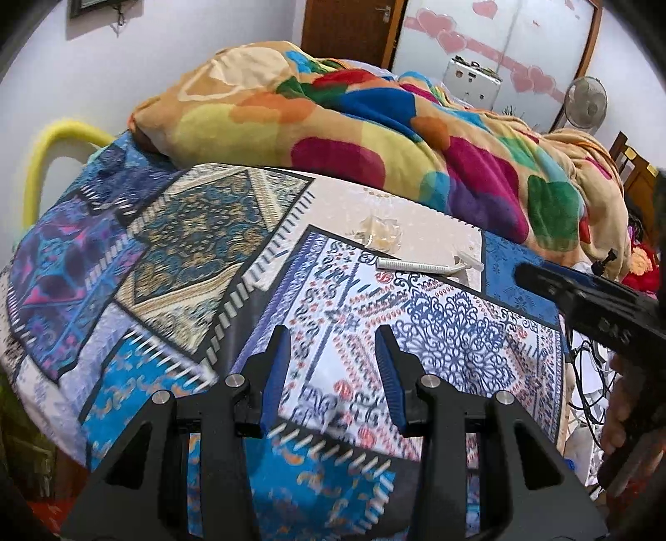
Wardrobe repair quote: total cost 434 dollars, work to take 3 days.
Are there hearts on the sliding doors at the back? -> Yes, pink hearts
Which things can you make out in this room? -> A bed, patterned bedding, a fan, a door, a wardrobe and gripper jaws
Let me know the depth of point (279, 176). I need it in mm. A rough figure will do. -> Roughly 303 mm.
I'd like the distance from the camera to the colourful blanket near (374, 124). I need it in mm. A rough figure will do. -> Roughly 346 mm.
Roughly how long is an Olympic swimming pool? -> 50 metres
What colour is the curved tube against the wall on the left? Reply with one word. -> Yellow
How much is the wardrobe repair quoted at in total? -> The wardrobe repair is quoted at 434 dollars.
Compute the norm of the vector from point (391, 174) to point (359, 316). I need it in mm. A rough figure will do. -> Roughly 227 mm.
